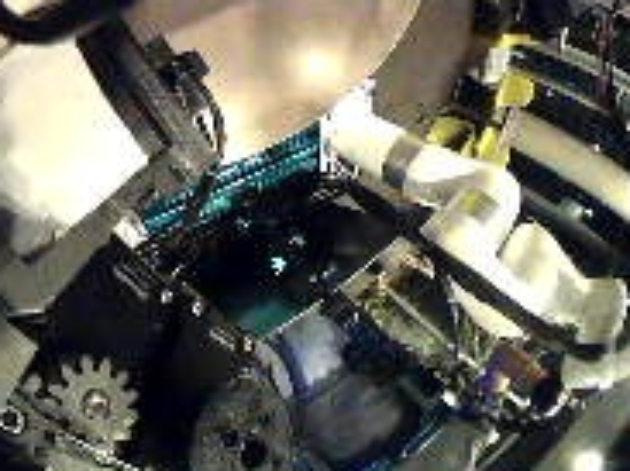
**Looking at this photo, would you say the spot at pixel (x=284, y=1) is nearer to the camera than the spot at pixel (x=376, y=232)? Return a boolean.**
true

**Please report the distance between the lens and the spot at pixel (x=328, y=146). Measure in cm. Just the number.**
46

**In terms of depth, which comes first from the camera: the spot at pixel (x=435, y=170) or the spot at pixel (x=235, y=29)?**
spot at pixel (x=235, y=29)

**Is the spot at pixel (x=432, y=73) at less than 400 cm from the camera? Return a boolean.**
true

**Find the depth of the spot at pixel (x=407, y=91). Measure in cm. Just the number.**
181

